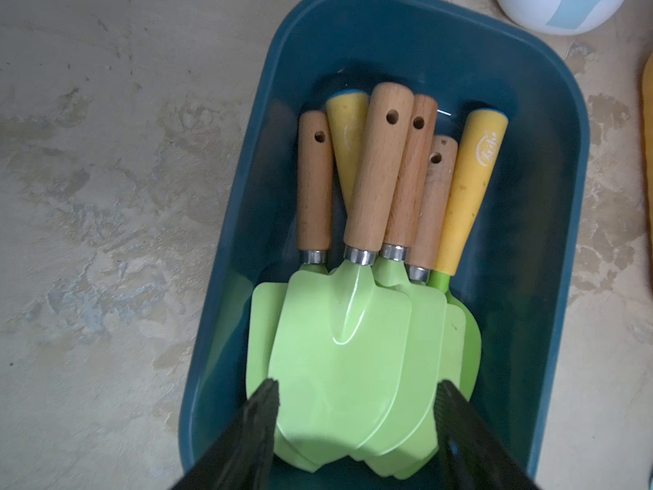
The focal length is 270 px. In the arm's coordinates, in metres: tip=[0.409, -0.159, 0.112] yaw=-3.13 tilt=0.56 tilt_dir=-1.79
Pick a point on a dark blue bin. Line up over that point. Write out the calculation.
Dark blue bin: pixel (464, 58)
Spot straight below the gripper: (347, 344)
Offset right in the picture: about 0.064 m
Offset up in the picture: about 0.148 m
Picture right, in the arm's axes = (cos(yaw), sin(yaw)) = (cos(-3.13), sin(-3.13)) = (-1.000, -0.012)
Picture up, in the arm's axes = (-sin(yaw), cos(yaw)) = (0.012, -1.000)
Move = offset right * picture right + offset up * picture up = 0.064 * (-1.000, -0.012) + 0.148 * (0.012, -1.000) = (-0.062, -0.149) m
New position = tip + move = (0.409, -0.159) + (-0.062, -0.149) = (0.347, -0.308) m
Length of the move = sqrt((-0.062)^2 + (-0.149)^2) = 0.161 m
Already lined up (within 0.02 m)? 0.161 >= 0.02, so no
